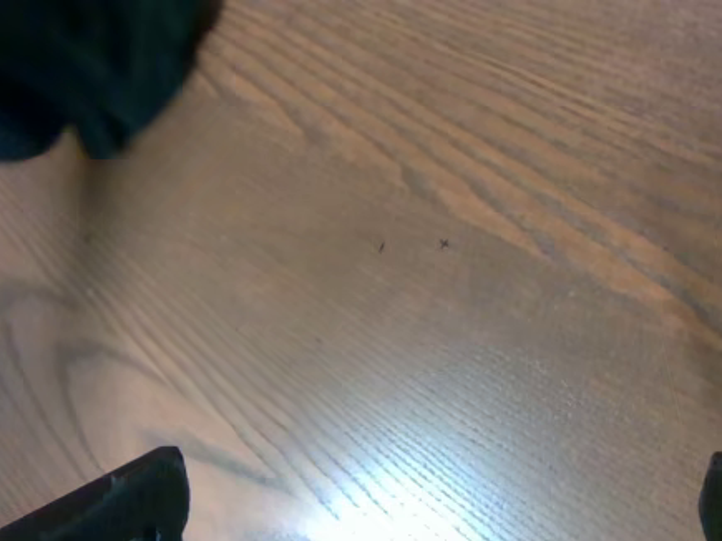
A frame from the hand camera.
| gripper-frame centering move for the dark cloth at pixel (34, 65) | 11.2 inches left, 2.5 inches up |
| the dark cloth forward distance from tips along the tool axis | 12.9 inches |
